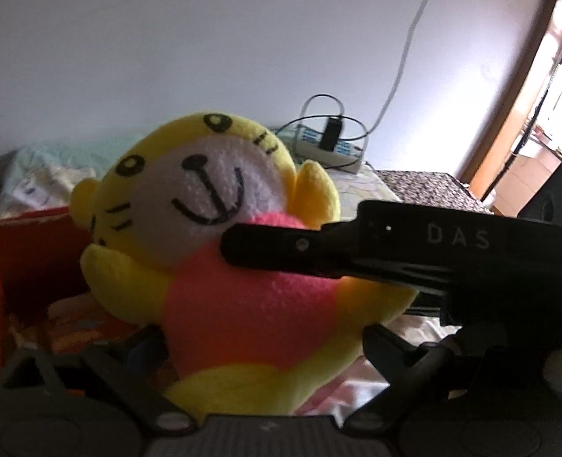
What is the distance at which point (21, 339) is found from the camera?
0.679 feet

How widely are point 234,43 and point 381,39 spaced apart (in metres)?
0.392

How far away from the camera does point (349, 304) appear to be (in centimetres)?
13.3

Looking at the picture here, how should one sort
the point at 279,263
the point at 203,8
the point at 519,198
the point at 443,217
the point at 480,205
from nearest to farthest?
the point at 443,217 < the point at 279,263 < the point at 203,8 < the point at 480,205 < the point at 519,198

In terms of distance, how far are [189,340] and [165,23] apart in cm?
57.9

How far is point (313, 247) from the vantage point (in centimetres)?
11.4

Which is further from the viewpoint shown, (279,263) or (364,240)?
(279,263)

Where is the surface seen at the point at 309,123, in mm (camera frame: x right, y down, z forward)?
(72, -258, 781)

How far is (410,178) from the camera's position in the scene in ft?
3.653

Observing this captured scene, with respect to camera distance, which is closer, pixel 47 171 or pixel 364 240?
pixel 364 240

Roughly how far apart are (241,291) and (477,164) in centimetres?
156.1

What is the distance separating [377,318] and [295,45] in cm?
66.8

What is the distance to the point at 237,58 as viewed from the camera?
0.603m

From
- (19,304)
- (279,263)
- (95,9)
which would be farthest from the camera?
(95,9)

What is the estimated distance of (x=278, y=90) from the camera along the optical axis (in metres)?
0.700

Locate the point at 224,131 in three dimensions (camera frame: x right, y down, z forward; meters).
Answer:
(-0.025, -0.044, 0.142)

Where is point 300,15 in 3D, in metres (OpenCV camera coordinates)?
(0.044, -0.450, 0.589)

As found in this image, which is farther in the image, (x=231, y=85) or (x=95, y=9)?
(x=231, y=85)

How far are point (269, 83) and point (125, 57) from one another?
316mm

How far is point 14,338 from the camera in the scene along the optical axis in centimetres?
20.2

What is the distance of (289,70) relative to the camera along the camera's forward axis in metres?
0.676

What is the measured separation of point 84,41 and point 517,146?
1.873m

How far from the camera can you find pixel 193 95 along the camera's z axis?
61.5 cm
